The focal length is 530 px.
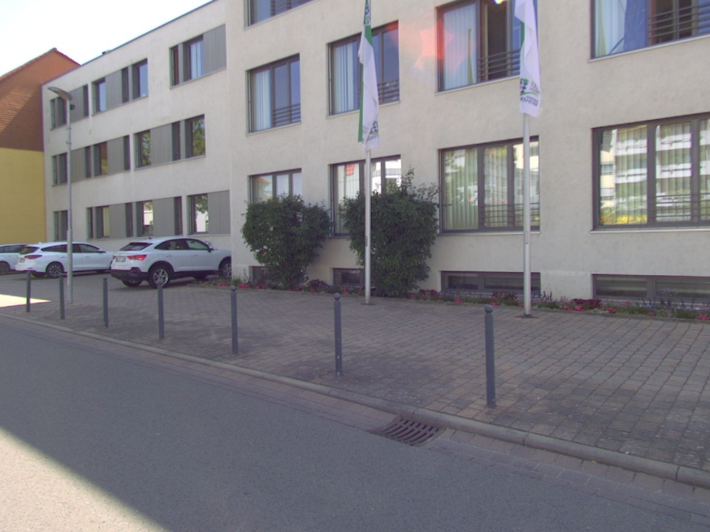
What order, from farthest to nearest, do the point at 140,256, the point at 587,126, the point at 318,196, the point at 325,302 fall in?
the point at 140,256 → the point at 318,196 → the point at 325,302 → the point at 587,126

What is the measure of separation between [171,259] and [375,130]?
866cm

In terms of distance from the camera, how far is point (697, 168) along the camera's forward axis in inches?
376

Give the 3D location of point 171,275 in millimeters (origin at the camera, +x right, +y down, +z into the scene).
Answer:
(-5749, 273, 16328)

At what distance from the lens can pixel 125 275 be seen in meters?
15.5

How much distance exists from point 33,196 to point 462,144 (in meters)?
29.1

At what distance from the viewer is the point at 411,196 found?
11809 mm

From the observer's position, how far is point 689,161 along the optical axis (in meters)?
9.85

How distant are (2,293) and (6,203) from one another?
16.7 m

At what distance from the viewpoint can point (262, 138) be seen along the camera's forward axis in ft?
52.1

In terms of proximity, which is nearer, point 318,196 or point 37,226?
point 318,196

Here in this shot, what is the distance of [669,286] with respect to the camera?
1045cm

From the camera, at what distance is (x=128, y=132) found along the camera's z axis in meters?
25.3

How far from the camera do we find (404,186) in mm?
11735

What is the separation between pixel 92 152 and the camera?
27.6 meters

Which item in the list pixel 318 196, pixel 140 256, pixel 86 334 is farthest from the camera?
pixel 140 256

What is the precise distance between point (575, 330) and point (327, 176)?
825 centimetres

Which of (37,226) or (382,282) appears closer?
(382,282)

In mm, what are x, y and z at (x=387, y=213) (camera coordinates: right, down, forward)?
(672, -1080, 11098)

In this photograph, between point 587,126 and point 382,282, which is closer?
point 587,126

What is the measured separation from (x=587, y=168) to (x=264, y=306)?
7160mm

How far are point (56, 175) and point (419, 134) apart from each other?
26414mm

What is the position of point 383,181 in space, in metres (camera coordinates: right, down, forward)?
(0.72, -2.12, 13.53)
